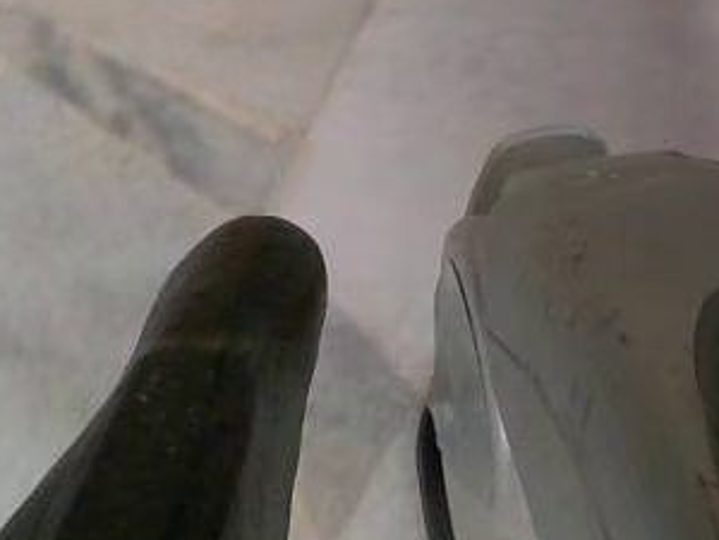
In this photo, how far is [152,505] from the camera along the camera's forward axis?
6.1 cm

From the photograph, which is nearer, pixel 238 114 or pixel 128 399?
pixel 128 399

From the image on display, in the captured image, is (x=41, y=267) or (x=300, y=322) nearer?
(x=300, y=322)

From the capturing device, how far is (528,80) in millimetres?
585

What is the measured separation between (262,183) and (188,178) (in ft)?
0.145

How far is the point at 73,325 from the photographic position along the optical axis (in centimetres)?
58.7

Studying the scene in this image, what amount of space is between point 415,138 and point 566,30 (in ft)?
0.375

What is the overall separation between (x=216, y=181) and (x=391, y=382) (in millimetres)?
158

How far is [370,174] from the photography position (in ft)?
1.914

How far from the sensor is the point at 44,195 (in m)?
0.597

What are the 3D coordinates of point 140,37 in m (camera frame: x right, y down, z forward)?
(-0.132, -0.141, 0.605)

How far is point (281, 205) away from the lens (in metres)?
0.585

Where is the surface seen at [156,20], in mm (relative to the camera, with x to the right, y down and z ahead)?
(-122, -152, 606)

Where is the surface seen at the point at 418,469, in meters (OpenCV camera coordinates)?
(0.034, 0.113, 0.561)

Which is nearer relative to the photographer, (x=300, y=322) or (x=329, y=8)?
(x=300, y=322)

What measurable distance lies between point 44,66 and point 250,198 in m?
0.151

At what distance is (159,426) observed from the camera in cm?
6.6

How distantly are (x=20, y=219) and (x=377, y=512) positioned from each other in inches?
10.66

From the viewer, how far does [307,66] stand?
59.5 centimetres

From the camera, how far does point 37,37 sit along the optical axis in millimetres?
610

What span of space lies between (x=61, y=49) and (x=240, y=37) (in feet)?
0.358
